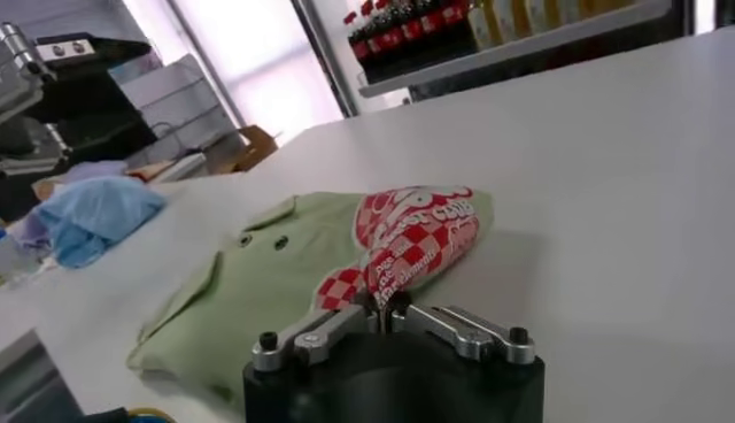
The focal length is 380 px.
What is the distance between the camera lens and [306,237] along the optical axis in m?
0.386

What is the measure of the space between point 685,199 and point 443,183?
0.629 ft

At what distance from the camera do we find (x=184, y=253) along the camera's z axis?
54.2cm

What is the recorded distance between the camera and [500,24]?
3.251ft

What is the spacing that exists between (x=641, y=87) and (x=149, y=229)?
0.806 m

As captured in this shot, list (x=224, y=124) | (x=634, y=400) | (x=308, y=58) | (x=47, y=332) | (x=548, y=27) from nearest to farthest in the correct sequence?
(x=634, y=400), (x=47, y=332), (x=548, y=27), (x=308, y=58), (x=224, y=124)

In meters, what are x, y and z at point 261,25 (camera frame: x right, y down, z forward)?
(-0.683, -1.173, 2.338)

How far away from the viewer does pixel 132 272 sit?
0.574 meters

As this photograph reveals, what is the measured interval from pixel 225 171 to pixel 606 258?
2674mm

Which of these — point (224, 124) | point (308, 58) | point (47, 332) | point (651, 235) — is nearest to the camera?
point (651, 235)

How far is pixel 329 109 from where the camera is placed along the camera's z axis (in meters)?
2.450

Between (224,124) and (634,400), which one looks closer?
(634,400)

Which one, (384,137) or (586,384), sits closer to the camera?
(586,384)

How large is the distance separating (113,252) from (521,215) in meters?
0.741

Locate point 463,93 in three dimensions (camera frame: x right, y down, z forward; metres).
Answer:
(0.139, -0.186, 0.577)

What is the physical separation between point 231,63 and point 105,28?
1071 mm

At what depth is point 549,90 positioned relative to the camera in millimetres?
448

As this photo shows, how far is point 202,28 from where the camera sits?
8.702 ft

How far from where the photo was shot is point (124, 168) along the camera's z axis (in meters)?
1.269

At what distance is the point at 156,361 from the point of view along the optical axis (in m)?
0.312

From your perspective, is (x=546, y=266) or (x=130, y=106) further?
(x=130, y=106)

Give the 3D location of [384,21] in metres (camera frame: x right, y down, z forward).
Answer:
(0.038, -0.601, 1.172)

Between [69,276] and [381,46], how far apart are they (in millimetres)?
1029
